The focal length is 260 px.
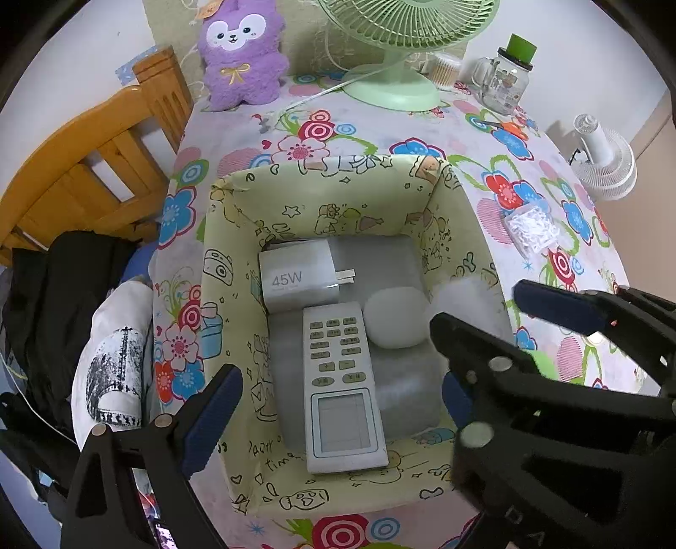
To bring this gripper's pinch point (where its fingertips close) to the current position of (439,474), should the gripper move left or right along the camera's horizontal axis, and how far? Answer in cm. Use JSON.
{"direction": "right", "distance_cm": 5.0}

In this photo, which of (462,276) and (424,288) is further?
(424,288)

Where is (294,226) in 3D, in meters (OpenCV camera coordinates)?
(-0.037, -0.053, 0.197)

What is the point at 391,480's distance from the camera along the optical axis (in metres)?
0.107

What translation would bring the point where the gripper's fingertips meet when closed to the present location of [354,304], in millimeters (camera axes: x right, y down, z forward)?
(11, -27, 66)

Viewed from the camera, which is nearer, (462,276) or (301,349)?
(462,276)

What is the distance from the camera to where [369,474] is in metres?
0.119

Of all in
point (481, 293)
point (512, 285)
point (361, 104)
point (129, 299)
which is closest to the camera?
point (481, 293)

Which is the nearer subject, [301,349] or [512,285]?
[301,349]

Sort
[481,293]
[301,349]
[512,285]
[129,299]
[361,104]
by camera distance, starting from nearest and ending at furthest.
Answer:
[481,293], [301,349], [512,285], [361,104], [129,299]

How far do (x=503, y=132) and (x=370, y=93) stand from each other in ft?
0.814

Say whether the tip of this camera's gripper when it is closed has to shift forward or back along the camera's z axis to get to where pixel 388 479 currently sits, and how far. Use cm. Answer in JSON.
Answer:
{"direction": "back", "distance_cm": 2.3}

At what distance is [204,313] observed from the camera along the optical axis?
11.4 centimetres

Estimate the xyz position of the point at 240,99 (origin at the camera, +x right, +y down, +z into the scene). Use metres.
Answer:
(-0.161, -0.313, 0.306)

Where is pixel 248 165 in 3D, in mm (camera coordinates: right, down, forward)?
(-111, -156, 271)

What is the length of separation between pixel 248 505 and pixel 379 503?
0.062 metres

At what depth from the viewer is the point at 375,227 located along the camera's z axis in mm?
214

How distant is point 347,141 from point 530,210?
0.242 m

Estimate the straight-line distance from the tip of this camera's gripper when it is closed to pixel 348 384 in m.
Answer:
0.028

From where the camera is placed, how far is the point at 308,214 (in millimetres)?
185

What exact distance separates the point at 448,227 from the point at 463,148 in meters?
0.240

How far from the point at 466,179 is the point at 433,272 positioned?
0.590 feet

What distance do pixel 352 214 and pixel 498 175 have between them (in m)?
0.254

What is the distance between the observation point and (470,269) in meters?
0.141

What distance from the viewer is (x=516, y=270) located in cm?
23.9

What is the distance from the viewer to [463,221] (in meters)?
0.142

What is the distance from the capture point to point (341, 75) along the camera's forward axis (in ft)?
1.161
